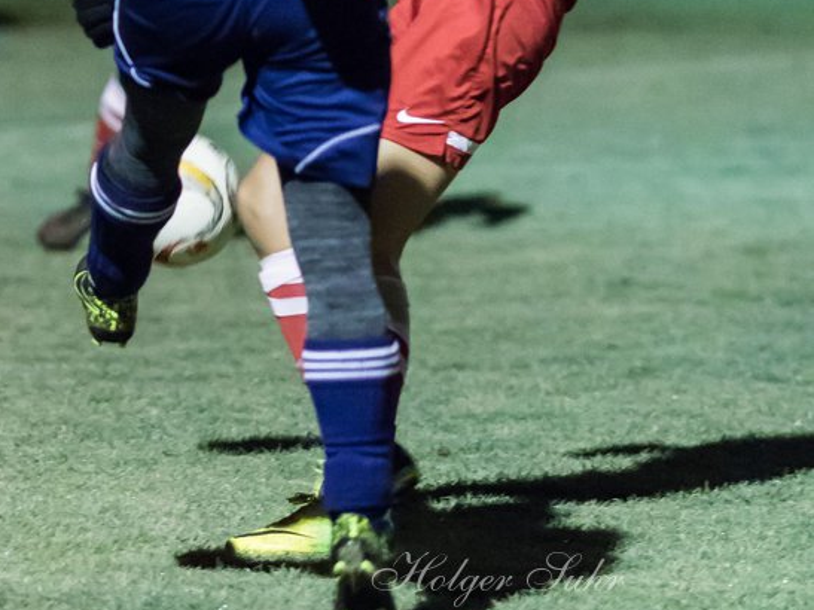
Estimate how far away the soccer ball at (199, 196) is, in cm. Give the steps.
Opposite edges: (209, 140), (169, 266)
Actual size ≈ 26.0 cm
Size in pixels = √((209 − 169)² + (266 − 140)²) = 132 px
Focal length ≈ 5290 px
Depth = focal length × actual size ÷ size in pixels = 5290 × 26.0 ÷ 132 = 1042.0 cm
